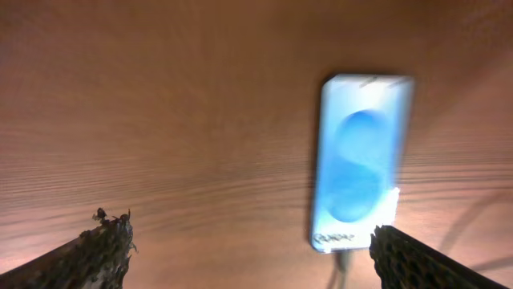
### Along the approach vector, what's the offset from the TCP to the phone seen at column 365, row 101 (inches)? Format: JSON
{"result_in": 5.7}

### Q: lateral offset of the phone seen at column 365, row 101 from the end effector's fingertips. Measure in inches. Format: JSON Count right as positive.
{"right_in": 3.7}

